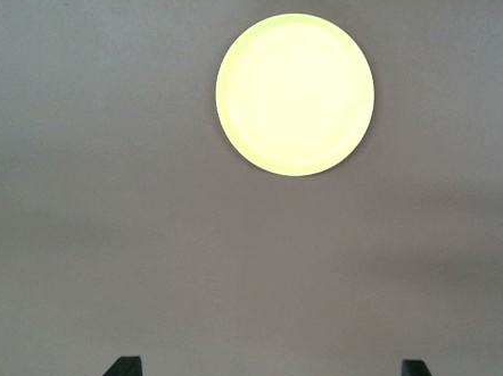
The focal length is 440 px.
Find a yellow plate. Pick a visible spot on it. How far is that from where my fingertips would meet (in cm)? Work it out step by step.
Where the fingertips would meet: at (276, 370), depth ≈ 16.4 cm
Yellow plate: at (294, 78), depth ≈ 51.8 cm
Ahead = object depth - fingertip depth = 51.8 - 16.4 = 35.4 cm
Right of the fingertips ≈ -0.3 cm
Down from the fingertips ≈ -21.5 cm
Distance = √(ahead² + right² + down²) = √(35.4² + (-0.3)² + (-21.5)²) = 41.4 cm
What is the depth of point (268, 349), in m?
0.62
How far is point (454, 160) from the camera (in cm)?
54.5
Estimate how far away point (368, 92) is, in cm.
51.4
